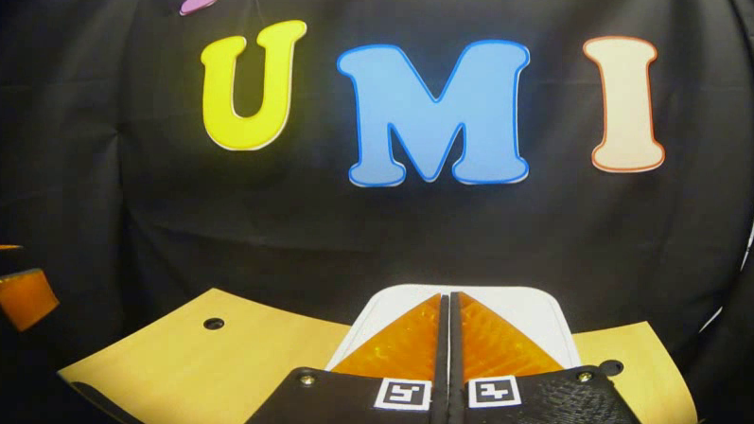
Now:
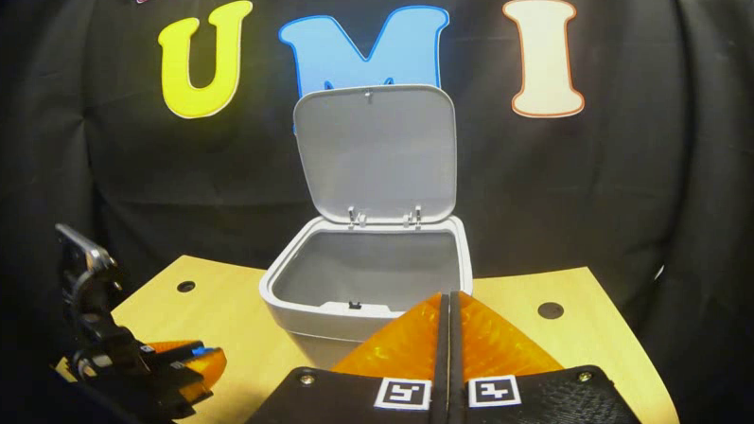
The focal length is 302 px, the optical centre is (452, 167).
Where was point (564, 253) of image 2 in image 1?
[629, 311]
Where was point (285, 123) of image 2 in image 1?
[340, 165]
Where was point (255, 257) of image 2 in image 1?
[296, 301]
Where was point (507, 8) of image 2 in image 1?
[588, 47]
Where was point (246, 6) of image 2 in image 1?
[299, 27]
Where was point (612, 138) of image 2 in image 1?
[688, 191]
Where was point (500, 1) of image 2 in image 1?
[580, 39]
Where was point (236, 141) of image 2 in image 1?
[284, 179]
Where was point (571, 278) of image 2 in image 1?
[632, 334]
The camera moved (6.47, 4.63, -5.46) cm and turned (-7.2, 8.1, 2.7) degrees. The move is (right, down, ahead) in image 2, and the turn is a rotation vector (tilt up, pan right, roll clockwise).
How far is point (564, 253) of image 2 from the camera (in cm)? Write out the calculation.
Match in image 1: (629, 311)
Lens distortion: too large to triangulate
Depth by eye: about 72.0 cm
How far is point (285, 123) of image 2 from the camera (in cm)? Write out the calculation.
Match in image 1: (340, 165)
Lens distortion: too large to triangulate
Depth by eye: about 56.9 cm
